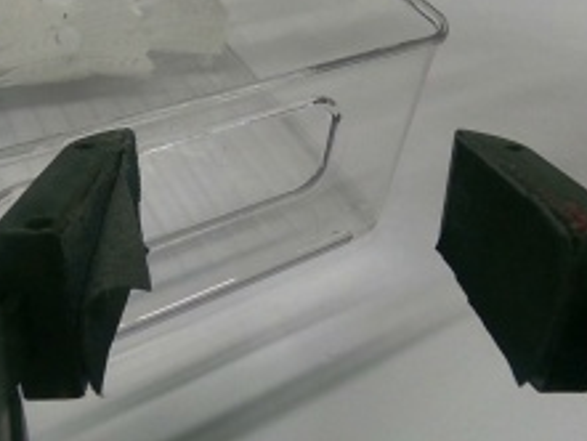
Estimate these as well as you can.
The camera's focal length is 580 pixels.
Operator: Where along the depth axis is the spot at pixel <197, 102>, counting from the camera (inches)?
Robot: 4.9
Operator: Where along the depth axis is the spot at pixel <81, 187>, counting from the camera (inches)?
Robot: 3.3
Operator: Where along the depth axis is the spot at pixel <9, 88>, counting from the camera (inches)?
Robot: 9.2
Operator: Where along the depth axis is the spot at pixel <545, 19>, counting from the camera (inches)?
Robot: 12.9
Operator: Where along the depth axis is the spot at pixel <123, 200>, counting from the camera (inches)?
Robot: 3.7
